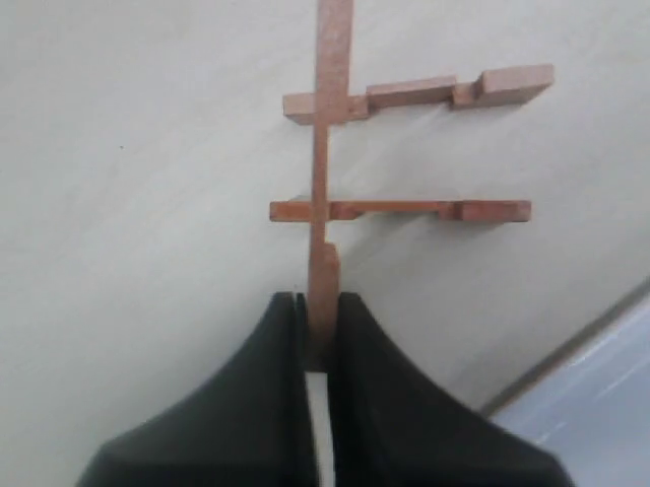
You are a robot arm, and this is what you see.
Determine the additional camera distance of the point at (271, 198) over the point at (457, 414). Answer in a sentence. -> The gap is 11 cm.
Camera distance of the point at (471, 362)? Answer in a sentence. -> I'd estimate 16 cm.
The point at (271, 198) and the point at (457, 414): distance? Tell me briefly. -> ~12 cm
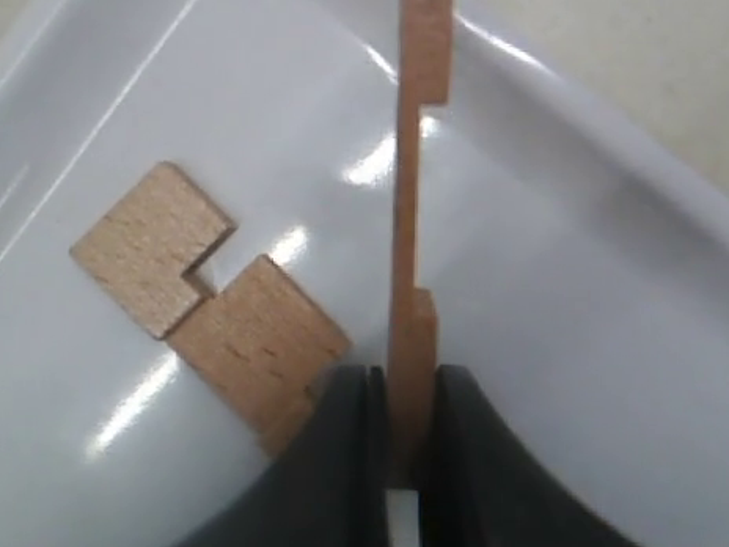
Camera distance of the flat stick located at (212, 307)? Answer in a sentence. -> I'd estimate 15 cm.
The flat stick located at (212, 307) and the tray located at (666, 385): distance? Tell me briefly. -> ~9 cm
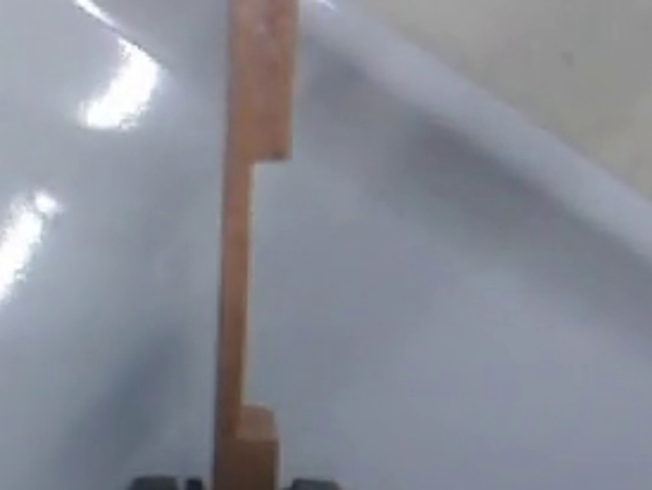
Camera distance of the point at (398, 91)? Answer in a sentence. -> I'd estimate 16 cm.
The white tray located at (636, 412) and the point at (379, 108): distance? Tell me briefly. -> ~6 cm
